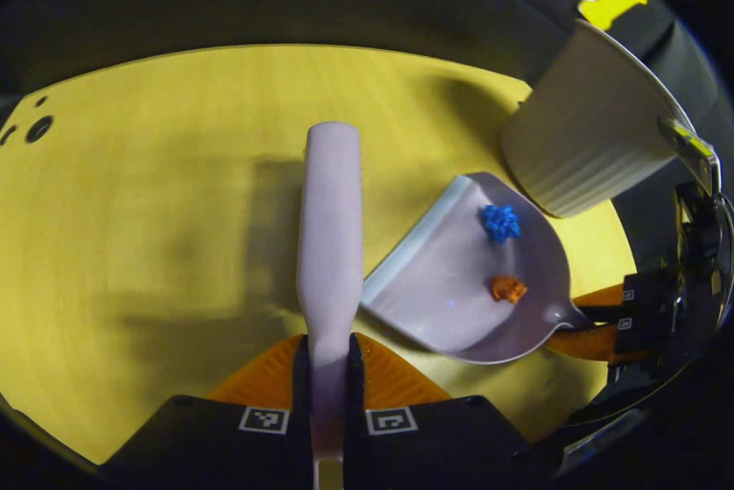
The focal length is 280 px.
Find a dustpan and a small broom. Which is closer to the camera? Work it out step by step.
Dustpan: pixel (436, 285), depth ≈ 21.6 cm
Small broom: pixel (328, 242), depth ≈ 13.4 cm
Depths: 13.4 < 21.6
Closer: small broom
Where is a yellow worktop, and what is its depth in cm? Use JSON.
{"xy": [139, 242], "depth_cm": 18.7}
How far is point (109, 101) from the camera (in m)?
0.238
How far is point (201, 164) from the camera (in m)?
0.227
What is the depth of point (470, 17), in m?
0.264
